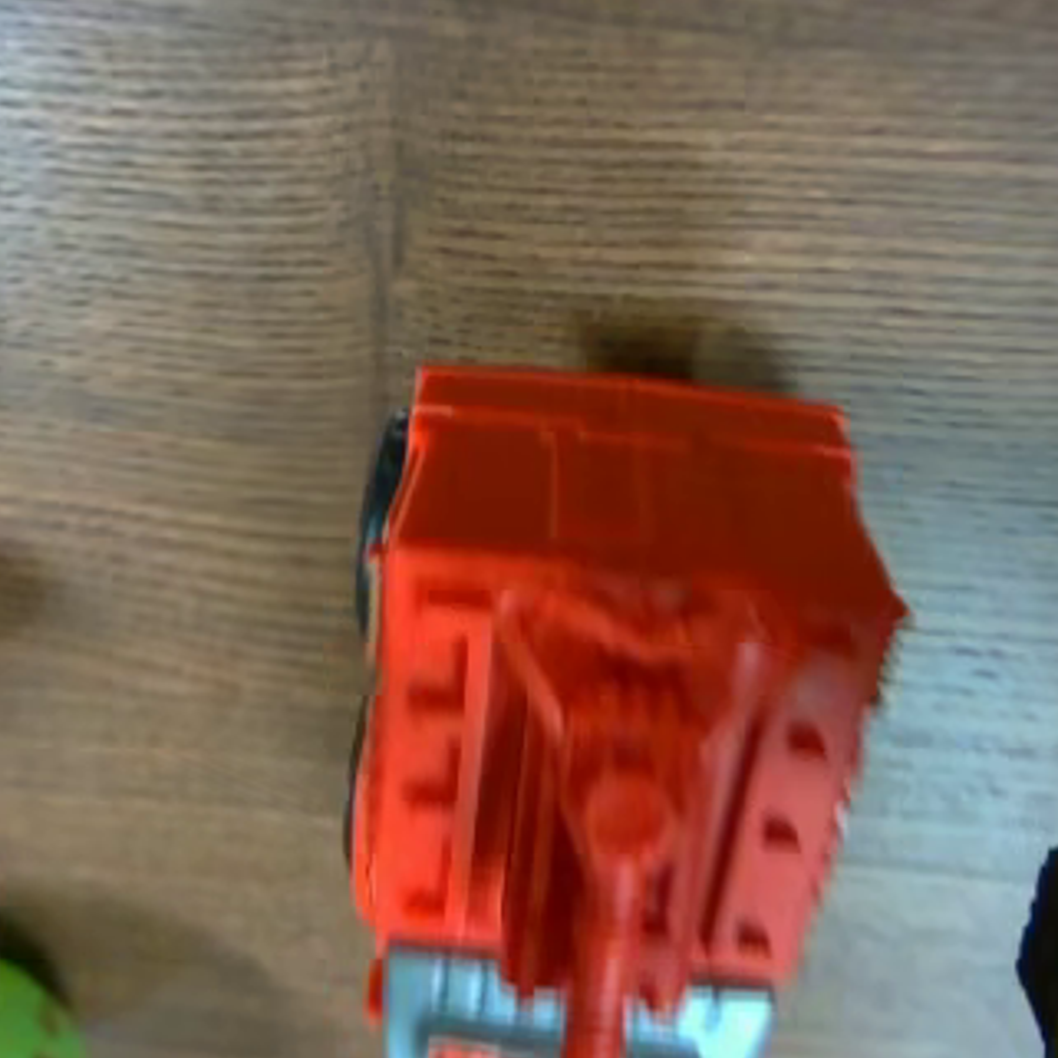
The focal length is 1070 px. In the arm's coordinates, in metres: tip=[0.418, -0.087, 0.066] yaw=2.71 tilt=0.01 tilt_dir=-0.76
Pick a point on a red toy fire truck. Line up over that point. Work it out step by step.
Red toy fire truck: at (634, 611)
Going straight down, the gripper lands at: (522, 870)
Gap right in the picture ≈ 0.010 m
Gap up in the picture ≈ 0.027 m
Picture right, in the arm's axes = (cos(yaw), sin(yaw)) = (cos(2.71), sin(2.71)) = (-0.908, 0.418)
Picture up, in the arm's axes = (-sin(yaw), cos(yaw)) = (-0.418, -0.908)
Move = gap right × picture right + gap up × picture up = 0.010 × (-0.908, 0.418) + 0.027 × (-0.418, -0.908) = (-0.020, -0.020) m
New position = tip + move = (0.418, -0.087) + (-0.020, -0.020) = (0.398, -0.107) m
Length of the move = √((-0.020)² + (-0.020)²) = 0.028 m
Lined up before moving (within 0.02 m)? 0.028 ≥ 0.02, so no
